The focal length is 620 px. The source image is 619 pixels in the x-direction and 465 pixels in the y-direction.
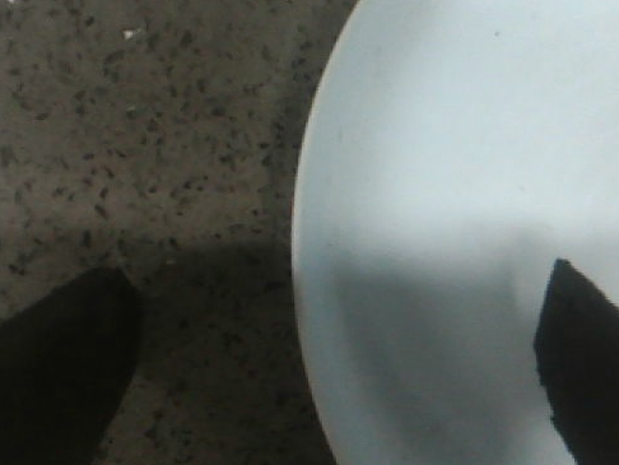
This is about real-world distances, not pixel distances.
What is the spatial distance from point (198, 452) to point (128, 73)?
0.268 ft

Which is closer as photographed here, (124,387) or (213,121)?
(124,387)

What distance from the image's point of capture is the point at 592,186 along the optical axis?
0.487 feet

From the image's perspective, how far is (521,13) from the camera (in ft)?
0.46

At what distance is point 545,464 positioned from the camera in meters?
0.14

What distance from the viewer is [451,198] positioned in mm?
143

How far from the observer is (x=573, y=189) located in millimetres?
148

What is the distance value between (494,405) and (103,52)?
0.12 meters

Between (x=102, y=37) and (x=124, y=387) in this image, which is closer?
(x=124, y=387)

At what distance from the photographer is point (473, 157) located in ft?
0.47

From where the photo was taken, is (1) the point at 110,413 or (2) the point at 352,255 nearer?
(1) the point at 110,413

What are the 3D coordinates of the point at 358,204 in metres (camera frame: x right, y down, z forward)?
(0.010, -0.006, 0.133)

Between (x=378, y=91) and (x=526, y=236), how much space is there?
0.163 ft

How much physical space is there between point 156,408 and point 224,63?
75 mm

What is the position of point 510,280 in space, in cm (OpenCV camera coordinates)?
(4.7, 1.1, 14.5)

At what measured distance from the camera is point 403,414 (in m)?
0.14

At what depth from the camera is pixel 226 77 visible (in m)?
0.14

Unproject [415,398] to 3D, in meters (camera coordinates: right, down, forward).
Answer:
(0.023, 0.035, 0.137)

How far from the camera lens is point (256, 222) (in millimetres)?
139

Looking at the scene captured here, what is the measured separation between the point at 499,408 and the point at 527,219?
0.04m

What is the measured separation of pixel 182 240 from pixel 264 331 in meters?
0.03
